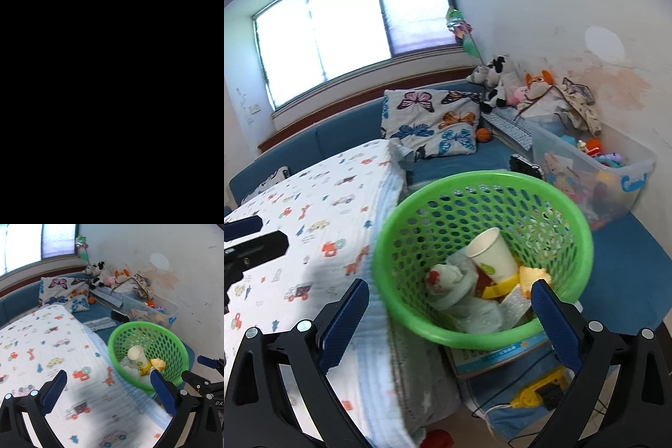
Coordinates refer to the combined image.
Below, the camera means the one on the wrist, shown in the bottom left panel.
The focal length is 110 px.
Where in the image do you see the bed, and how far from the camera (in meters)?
(30, 353), 0.248 meters

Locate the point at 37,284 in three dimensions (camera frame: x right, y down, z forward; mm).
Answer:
(-809, -588, 851)

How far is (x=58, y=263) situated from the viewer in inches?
53.60

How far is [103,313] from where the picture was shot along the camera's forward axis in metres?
1.040

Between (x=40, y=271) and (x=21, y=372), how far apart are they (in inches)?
71.85

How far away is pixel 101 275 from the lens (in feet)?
3.600

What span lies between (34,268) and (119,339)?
1866 mm

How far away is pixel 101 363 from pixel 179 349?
0.279m

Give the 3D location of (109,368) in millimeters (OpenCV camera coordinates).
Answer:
(-5, 77, 241)

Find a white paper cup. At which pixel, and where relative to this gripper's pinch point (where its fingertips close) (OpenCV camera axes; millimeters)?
(136,355), offset (102, 33, 271)

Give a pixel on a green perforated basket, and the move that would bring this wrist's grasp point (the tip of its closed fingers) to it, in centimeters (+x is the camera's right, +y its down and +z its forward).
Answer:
(148, 327), offset (14.7, -7.5, 27.3)

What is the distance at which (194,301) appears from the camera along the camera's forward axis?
24.21 inches

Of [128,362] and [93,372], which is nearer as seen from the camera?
[93,372]

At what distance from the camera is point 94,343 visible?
301 millimetres

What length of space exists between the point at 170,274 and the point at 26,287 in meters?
1.410

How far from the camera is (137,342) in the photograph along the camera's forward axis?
17.33 inches

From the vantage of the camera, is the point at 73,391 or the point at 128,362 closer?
the point at 73,391

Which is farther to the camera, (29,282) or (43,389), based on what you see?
(29,282)

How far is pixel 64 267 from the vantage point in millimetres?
1360

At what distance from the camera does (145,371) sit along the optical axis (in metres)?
0.411
